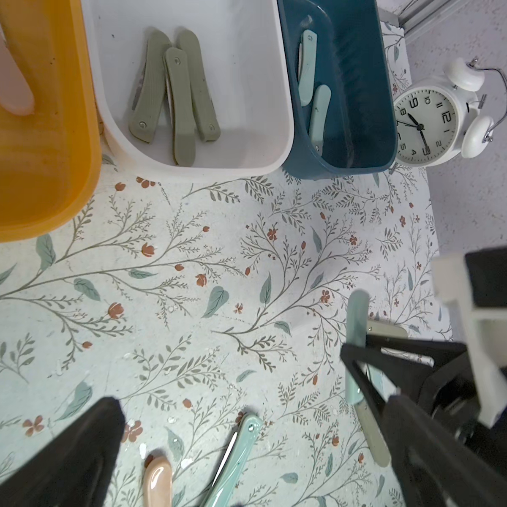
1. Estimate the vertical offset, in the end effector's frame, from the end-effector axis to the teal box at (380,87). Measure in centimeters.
up by 10.1 cm
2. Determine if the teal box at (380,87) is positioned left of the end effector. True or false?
false
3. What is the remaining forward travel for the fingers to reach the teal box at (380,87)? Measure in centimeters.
37.3 cm
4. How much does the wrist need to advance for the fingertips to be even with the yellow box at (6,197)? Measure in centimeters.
13.4 cm
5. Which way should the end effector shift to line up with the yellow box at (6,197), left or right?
left
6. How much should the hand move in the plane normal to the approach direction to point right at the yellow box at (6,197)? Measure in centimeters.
left by 18.0 cm / up by 2.9 cm
